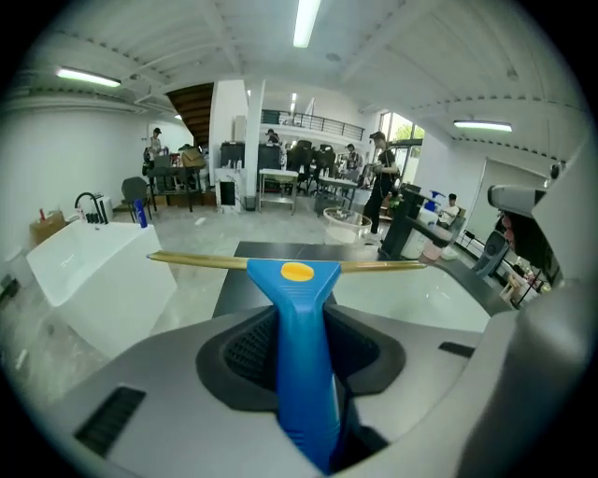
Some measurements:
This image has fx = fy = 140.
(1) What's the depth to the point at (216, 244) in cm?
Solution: 180 centimetres
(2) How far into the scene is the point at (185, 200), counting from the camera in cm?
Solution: 285 centimetres
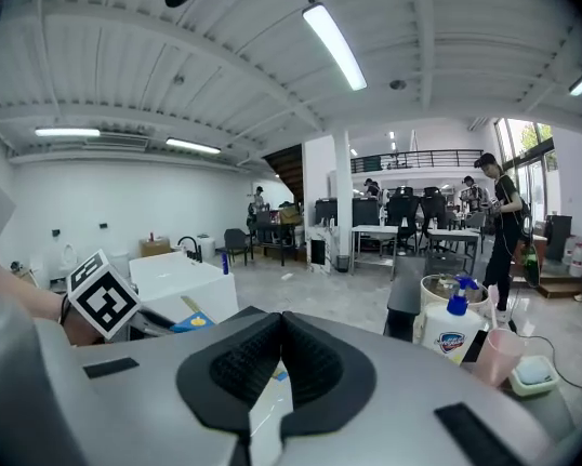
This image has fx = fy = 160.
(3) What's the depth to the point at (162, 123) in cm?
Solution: 219 centimetres
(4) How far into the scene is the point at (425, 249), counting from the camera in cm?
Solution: 294 centimetres
